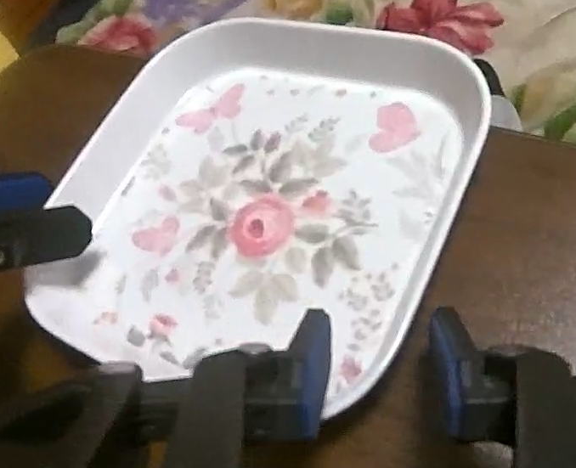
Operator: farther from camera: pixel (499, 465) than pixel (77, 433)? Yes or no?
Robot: yes
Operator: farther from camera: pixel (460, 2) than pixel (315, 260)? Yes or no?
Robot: yes
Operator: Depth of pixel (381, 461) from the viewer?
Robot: 0.169 m
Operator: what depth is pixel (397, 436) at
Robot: 0.171 m
